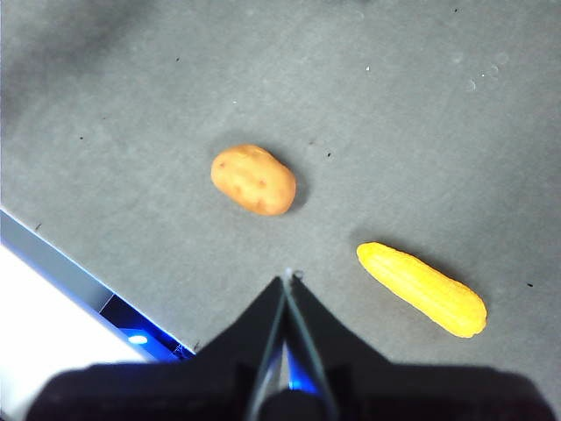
Seen from the camera, the bench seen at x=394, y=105 lies at a depth of four hundred fifty-three millimetres.
To fit around the corn, the fingers should spread forty-one millimetres.
In reality, the potato is fifty-nine millimetres wide.
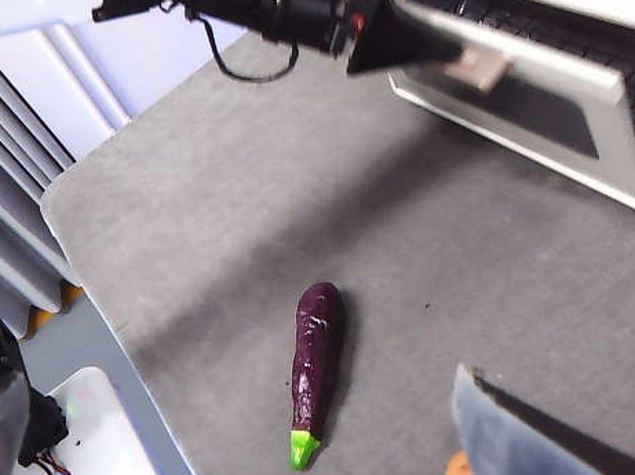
Seen from the camera, the eggplant lies at a depth of five hundred thirty-one millimetres.
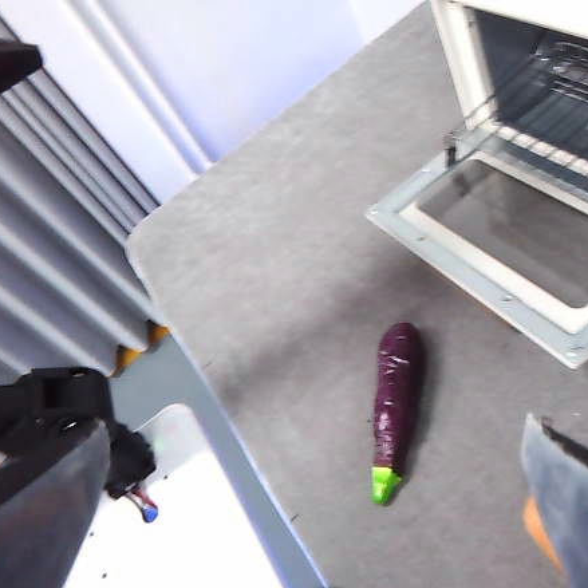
Seen from the camera, the dark purple eggplant lies at a depth of five hundred twenty-seven millimetres.
